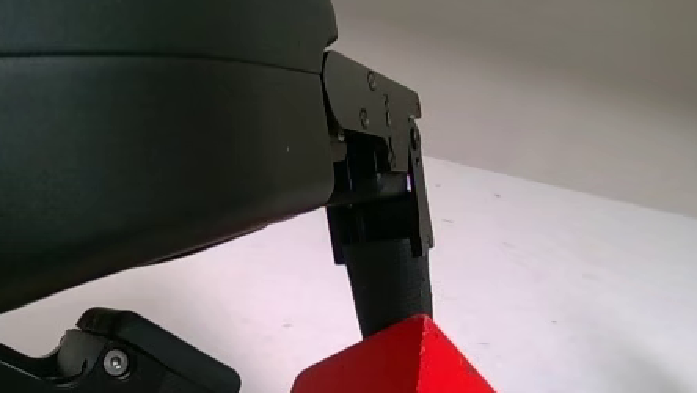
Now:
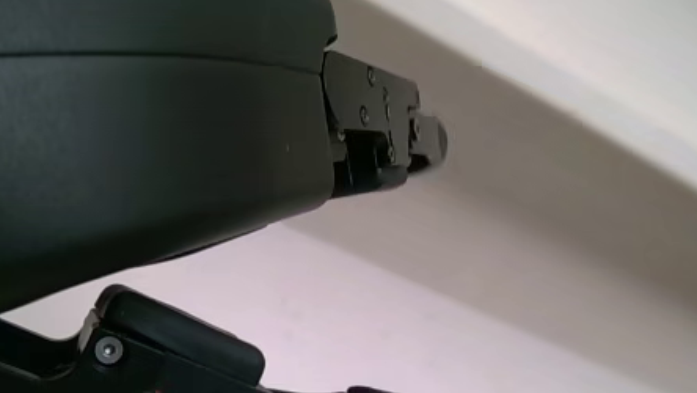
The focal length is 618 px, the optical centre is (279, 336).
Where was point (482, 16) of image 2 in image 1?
out of view
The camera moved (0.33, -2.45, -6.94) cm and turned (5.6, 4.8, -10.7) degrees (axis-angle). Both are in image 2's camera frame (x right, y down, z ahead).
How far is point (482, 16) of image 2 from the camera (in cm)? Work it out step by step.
In image 1: out of view, so can't triangulate
Estimated depth ≈ 42.7 cm
